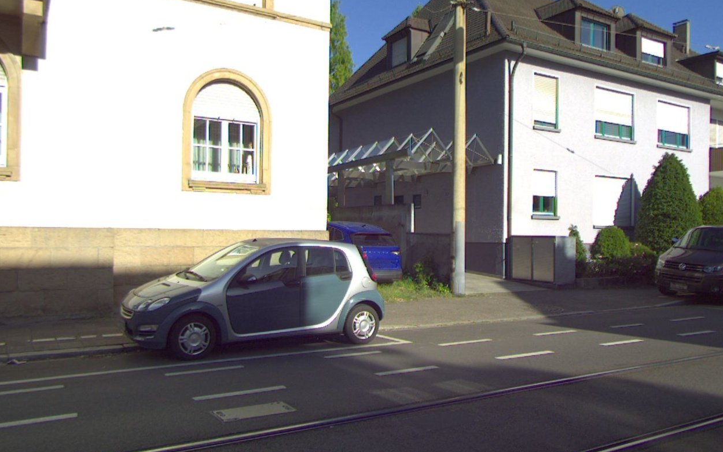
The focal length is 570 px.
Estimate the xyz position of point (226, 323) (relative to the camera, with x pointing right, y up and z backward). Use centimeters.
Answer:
(-176, -122, -738)

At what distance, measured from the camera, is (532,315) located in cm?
1183

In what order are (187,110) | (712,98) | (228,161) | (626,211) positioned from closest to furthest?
(187,110)
(228,161)
(626,211)
(712,98)

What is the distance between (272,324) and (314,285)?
0.78 metres

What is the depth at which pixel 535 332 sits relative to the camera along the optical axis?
30.5 ft

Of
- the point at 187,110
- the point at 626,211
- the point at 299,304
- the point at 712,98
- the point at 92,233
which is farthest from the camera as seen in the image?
the point at 712,98

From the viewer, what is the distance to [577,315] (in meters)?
11.9

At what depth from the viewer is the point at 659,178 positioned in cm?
1953

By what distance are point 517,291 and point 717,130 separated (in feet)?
57.1

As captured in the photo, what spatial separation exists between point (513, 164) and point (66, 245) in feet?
43.1

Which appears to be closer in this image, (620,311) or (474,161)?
(620,311)

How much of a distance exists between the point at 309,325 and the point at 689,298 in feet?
38.8

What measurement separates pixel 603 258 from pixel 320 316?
12875 mm

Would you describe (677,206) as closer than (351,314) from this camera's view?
No

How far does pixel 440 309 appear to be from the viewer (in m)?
11.9

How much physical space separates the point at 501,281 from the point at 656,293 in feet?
13.1

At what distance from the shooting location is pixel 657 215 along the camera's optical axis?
19.2 metres

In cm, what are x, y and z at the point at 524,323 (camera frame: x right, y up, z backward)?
(297, -171, -1053)

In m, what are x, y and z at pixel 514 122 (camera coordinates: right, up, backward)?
(4.77, 3.12, -18.01)

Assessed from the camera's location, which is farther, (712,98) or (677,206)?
(712,98)

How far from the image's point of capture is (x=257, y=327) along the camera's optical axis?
298 inches

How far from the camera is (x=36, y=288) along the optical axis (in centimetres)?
901

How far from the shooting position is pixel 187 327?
7.05 meters
